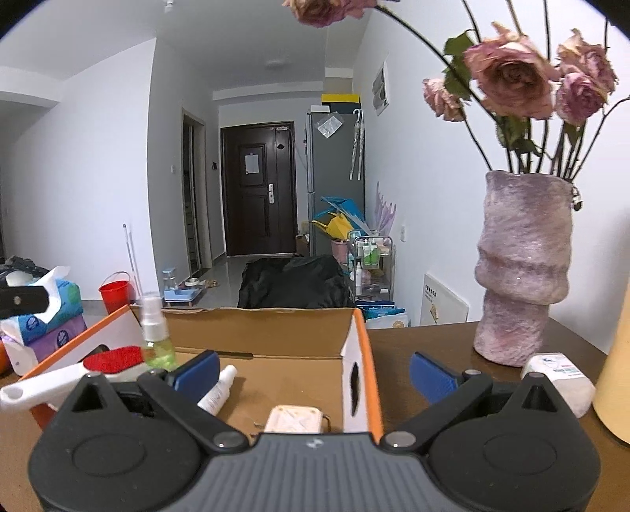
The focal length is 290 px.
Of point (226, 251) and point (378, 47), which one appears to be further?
point (226, 251)

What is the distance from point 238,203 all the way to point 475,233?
4.107 meters

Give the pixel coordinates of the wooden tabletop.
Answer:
(414, 347)

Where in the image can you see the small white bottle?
[219,390]

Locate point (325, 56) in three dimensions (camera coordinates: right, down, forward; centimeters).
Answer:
(10.5, -274.1, 276.4)

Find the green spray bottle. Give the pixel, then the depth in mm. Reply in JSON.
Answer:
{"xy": [156, 339], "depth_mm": 228}

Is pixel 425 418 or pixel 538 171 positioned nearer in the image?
pixel 425 418

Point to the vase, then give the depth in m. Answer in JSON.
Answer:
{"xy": [520, 268], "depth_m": 0.273}

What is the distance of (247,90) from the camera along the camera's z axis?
365.8cm

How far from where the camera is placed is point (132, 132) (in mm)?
2032

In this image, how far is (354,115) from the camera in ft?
8.288

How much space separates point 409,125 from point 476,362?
1.430m

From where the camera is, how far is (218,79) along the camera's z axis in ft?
10.649

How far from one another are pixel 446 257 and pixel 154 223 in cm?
244.9

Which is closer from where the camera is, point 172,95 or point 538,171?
point 538,171

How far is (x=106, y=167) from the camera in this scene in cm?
208.7

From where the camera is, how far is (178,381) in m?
0.091

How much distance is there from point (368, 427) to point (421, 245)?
1.335m

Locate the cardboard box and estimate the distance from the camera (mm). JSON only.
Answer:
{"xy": [276, 335], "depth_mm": 362}

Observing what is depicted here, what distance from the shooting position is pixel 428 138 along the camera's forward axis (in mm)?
1143

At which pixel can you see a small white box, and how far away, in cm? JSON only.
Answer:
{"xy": [559, 378], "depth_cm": 20.8}

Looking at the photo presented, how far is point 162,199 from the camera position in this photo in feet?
8.342

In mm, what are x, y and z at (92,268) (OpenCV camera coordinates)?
(-2277, -163, 2345)
